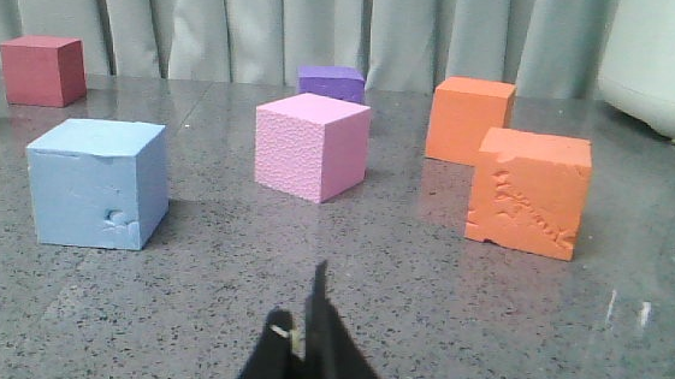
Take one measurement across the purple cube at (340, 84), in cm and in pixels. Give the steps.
Physical span ≈ 5.9 cm
Endpoints: (298, 84), (363, 84)
Apparent span = 363 - 298 = 65 px
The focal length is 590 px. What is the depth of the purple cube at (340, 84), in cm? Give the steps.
Distance = focal length × physical span / apparent span = 590 × 5.9 / 65 = 53.6 cm
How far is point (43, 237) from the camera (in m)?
0.348
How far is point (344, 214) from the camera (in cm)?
40.4
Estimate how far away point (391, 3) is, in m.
0.712
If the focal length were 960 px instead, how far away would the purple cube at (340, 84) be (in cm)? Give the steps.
Distance = focal length × physical span / apparent span = 960 × 5.9 / 65 = 87.1 cm
